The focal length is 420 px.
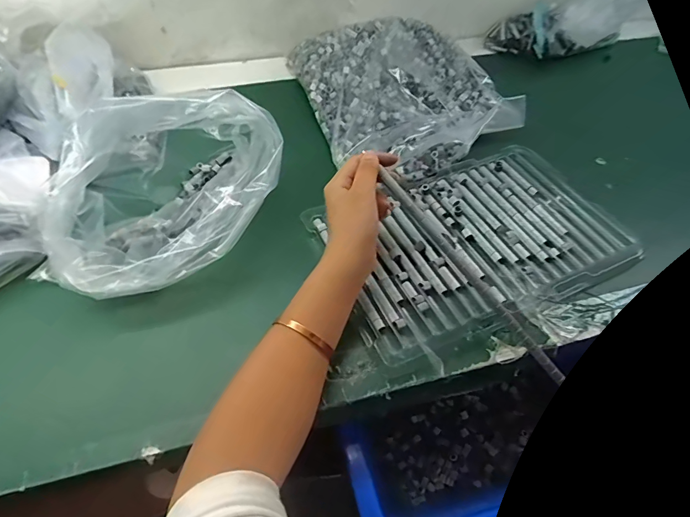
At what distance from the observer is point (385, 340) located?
0.366m

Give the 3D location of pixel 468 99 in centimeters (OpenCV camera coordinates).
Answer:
(16.6, -21.4, 56.5)

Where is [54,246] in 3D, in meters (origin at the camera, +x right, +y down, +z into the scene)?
(-0.239, -0.010, 0.345)

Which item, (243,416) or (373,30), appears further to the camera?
(373,30)

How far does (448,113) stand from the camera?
1.762ft

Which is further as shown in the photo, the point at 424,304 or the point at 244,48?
the point at 244,48

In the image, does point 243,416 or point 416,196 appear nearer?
point 243,416

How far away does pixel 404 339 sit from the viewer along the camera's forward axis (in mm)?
371

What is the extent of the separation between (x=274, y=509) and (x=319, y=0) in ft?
2.073

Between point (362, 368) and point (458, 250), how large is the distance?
0.161m

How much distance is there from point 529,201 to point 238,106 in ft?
1.095

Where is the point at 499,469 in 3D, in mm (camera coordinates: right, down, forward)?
(173, 237, 470)

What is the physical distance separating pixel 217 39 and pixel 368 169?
17.19 inches

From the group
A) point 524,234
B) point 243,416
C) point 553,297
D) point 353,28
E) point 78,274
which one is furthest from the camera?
point 353,28

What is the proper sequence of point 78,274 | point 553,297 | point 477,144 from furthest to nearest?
1. point 477,144
2. point 553,297
3. point 78,274

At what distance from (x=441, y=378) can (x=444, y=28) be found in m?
0.964

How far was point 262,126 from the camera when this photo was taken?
0.393 metres

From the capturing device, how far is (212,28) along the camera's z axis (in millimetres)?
629

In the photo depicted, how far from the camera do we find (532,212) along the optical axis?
47.2cm

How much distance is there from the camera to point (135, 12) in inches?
23.01

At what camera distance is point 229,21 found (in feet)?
2.050

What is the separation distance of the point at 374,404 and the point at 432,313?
9.8 cm

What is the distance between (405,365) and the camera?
0.359 m
